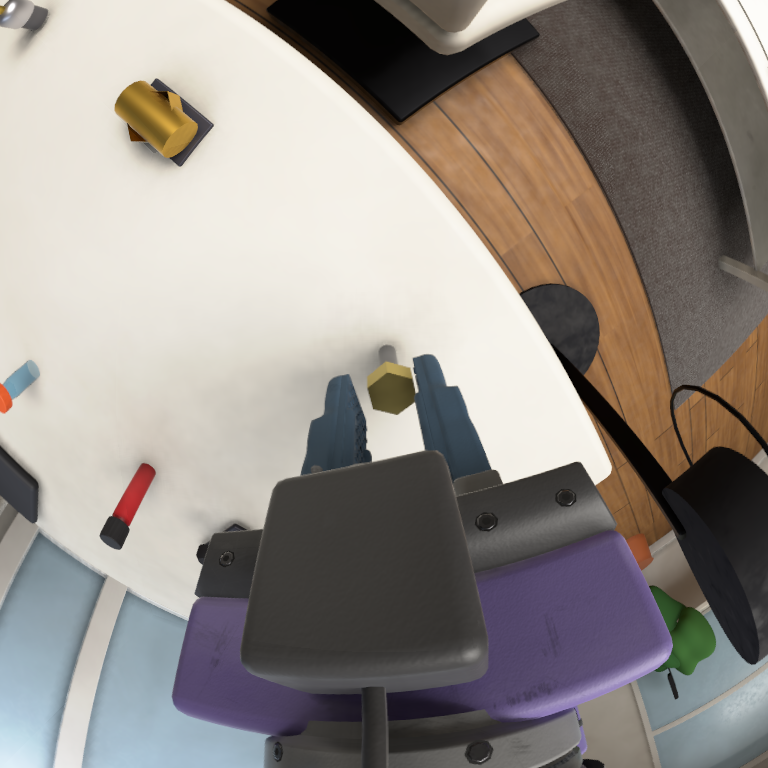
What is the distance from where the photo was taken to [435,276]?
0.170m

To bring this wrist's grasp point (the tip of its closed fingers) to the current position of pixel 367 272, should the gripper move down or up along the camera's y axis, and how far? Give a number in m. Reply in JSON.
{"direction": "up", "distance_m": 0.060}

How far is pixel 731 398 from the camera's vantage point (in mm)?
1262

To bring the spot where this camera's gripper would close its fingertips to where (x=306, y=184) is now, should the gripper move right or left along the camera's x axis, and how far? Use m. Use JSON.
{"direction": "left", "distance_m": 0.039}

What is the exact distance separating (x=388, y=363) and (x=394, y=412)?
0.023m

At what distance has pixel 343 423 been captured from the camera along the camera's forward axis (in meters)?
0.122

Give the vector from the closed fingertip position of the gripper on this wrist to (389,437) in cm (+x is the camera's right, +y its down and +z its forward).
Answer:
(0.2, 3.3, 6.8)

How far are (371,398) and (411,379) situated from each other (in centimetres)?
2.0

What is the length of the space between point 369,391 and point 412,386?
0.064 feet

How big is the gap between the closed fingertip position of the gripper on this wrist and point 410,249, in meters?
0.071

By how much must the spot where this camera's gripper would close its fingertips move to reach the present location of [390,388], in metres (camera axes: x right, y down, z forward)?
(0.001, -0.001, -0.005)

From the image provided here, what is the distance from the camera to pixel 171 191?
0.440 feet

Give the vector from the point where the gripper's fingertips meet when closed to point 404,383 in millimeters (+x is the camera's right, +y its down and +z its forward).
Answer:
(7, -3, -6)

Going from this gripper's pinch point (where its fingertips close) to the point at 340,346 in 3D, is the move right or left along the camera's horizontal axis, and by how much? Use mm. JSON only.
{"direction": "left", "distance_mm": 26}

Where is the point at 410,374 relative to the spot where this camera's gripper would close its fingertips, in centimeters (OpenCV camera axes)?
(1.0, -0.7, -0.5)

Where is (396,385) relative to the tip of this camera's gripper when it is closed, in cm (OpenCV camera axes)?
(0.4, -0.2, -0.6)

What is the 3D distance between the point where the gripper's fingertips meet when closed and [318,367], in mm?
56

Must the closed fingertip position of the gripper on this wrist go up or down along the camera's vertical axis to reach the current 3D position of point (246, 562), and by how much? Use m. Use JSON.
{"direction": "down", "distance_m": 0.039}

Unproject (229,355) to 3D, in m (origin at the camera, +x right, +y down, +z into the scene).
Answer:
(-0.091, -0.017, 0.188)

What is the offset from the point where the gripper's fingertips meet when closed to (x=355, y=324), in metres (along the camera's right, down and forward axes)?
(-0.017, -0.035, 0.024)
